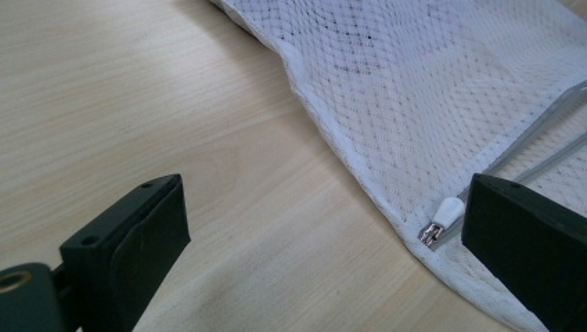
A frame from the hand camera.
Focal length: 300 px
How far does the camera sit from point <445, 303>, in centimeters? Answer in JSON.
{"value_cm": 13.9}
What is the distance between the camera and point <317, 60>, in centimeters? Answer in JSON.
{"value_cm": 18.5}
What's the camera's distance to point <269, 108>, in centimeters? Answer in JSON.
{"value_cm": 19.3}
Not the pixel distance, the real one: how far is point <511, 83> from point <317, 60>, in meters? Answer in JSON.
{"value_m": 0.141}
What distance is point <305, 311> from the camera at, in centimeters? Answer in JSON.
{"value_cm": 13.3}
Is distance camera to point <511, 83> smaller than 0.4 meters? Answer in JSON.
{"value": true}
